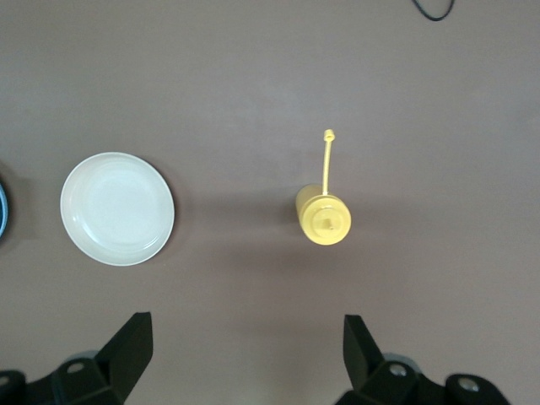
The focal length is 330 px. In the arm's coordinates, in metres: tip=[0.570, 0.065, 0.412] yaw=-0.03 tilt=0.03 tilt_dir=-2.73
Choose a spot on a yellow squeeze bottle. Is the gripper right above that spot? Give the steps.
Yellow squeeze bottle: pixel (325, 219)
Where the gripper would land: (270, 207)
Gap right in the picture ≈ 0.072 m
Gap up in the picture ≈ 0.007 m (measured in the arm's xy plane; from this camera angle, the point appears below the landing spot)
Picture right, in the arm's axes = (cos(yaw), sin(yaw)) = (cos(-0.03), sin(-0.03)) = (1.000, -0.030)
Picture up, in the arm's axes = (-sin(yaw), cos(yaw)) = (0.030, 1.000)
Move = gap right × picture right + gap up × picture up = 0.072 × (1.000, -0.030) + 0.007 × (0.030, 1.000) = (0.072, 0.005) m
New position = tip + move = (0.570, 0.065) + (0.072, 0.005) = (0.642, 0.070) m
Length of the move = √(0.072² + 0.005²) = 0.072 m
Lined up (within 0.02 m)? 0.072 ≥ 0.02, so no
